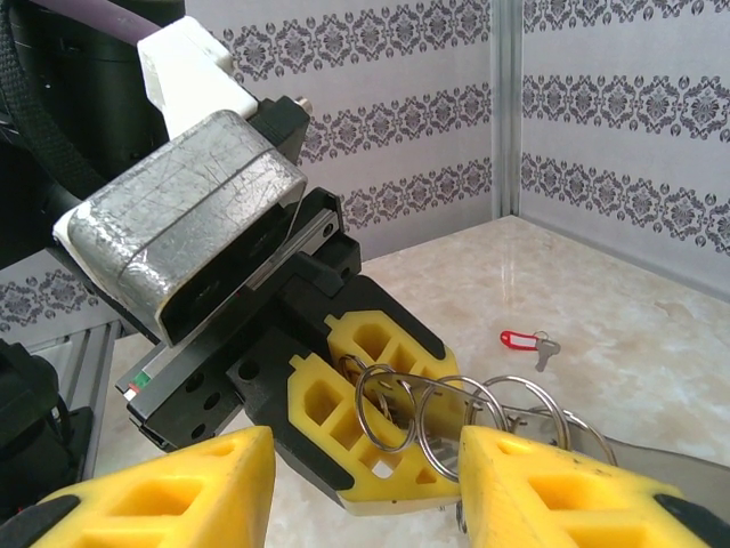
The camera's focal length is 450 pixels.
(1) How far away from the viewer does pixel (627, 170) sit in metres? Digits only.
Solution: 0.641
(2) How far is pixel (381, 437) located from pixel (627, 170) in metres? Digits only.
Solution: 0.664
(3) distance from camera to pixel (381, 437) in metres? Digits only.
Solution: 0.132
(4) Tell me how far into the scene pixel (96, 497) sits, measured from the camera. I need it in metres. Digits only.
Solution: 0.064
